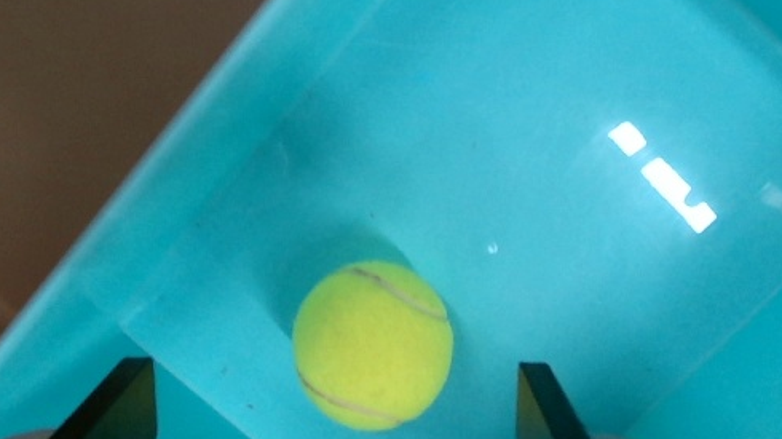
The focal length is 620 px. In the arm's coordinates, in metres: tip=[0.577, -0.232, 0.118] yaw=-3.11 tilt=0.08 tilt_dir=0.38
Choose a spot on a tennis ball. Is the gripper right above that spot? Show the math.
Tennis ball: pixel (372, 332)
Spot straight below the gripper: (365, 281)
Error right in the image ≈ 0.004 m
Error up in the image ≈ -0.015 m
Image right, in the arm's axes = (cos(yaw), sin(yaw)) = (cos(-3.11), sin(-3.11)) = (-1.000, -0.032)
Image up, in the arm's axes = (-sin(yaw), cos(yaw)) = (0.032, -1.000)
Move = error right × image right + error up × image up = 0.004 × (-1.000, -0.032) + (-0.015) × (0.032, -1.000) = (-0.004, 0.015) m
New position = tip + move = (0.577, -0.232) + (-0.004, 0.015) = (0.573, -0.217) m
Length of the move = √((-0.004)² + 0.015²) = 0.016 m
Lined up (within 0.02 m)? 0.016 < 0.02, so yes
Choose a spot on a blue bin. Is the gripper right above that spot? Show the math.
Blue bin: pixel (567, 72)
Spot straight below the gripper: (365, 281)
Error right in the image ≈ 0.083 m
Error up in the image ≈ 0.077 m
Image right, in the arm's axes = (cos(yaw), sin(yaw)) = (cos(-3.11), sin(-3.11)) = (-1.000, -0.032)
Image up, in the arm's axes = (-sin(yaw), cos(yaw)) = (0.032, -1.000)
Move = error right × image right + error up × image up = 0.083 × (-1.000, -0.032) + 0.077 × (0.032, -1.000) = (-0.081, -0.080) m
New position = tip + move = (0.577, -0.232) + (-0.081, -0.080) = (0.496, -0.312) m
Length of the move = √((-0.081)² + (-0.080)²) = 0.114 m
Lined up (within 0.02 m)? 0.114 ≥ 0.02, so no
